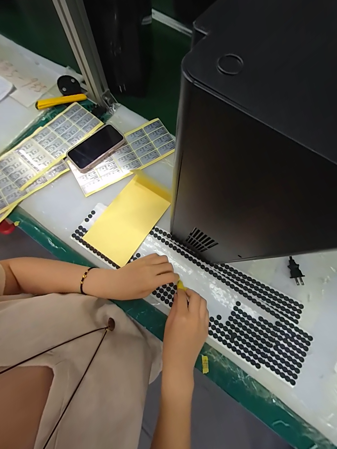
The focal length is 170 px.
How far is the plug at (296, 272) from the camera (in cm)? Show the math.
Opposite edges: (289, 257), (304, 284)
Physical size across the line of sight: about 7.0 cm
Apparent size = sqrt((304 - 289)^2 + (284 - 257)^2) = 31 px
Depth = focal length * physical size / apparent size = 170 * 7.0 / 31 = 38.4 cm
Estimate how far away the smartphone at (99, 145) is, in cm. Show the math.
Opposite edges: (73, 164), (119, 132)
Physical size across the line of sight: about 14.9 cm
Apparent size = sqrt((119 - 73)^2 + (164 - 132)^2) = 56 px
Depth = focal length * physical size / apparent size = 170 * 14.9 / 56 = 45.2 cm
